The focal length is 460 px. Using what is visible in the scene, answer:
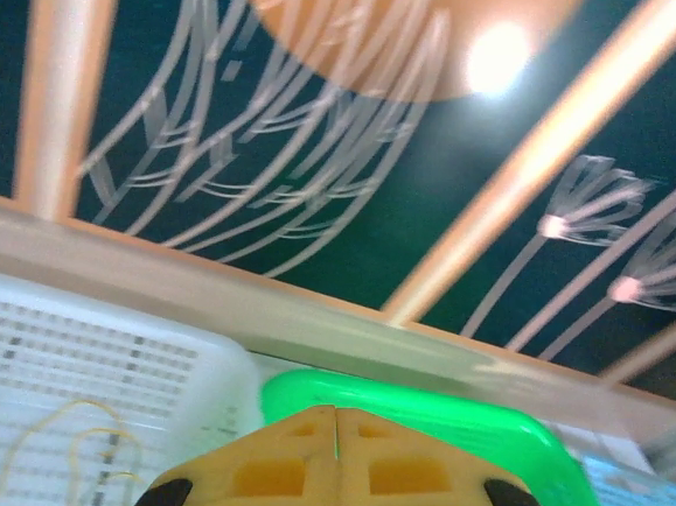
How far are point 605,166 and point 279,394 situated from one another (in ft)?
1.10

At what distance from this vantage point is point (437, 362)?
1.846 ft

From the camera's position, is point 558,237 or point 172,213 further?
point 558,237

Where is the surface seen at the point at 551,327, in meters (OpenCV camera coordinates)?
(0.248, 0.086, 0.541)

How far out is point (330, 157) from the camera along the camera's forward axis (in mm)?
365

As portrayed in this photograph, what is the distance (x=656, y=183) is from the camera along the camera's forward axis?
416 mm

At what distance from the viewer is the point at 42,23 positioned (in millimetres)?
282

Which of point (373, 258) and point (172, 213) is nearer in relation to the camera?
point (172, 213)

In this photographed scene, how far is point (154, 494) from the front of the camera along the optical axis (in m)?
0.06

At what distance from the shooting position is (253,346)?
1.674ft

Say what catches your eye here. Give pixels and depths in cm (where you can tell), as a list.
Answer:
- tan cable [92,431]
- white basket [46,342]: 34.1 cm

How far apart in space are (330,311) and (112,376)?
21.5cm

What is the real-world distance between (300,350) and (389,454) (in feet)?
1.51

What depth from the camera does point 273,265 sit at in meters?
0.43

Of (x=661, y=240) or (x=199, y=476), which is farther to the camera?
(x=661, y=240)

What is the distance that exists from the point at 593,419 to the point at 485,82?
0.60 metres

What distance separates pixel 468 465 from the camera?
68mm

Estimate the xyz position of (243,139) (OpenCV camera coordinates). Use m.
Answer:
(-0.071, -0.086, 0.347)
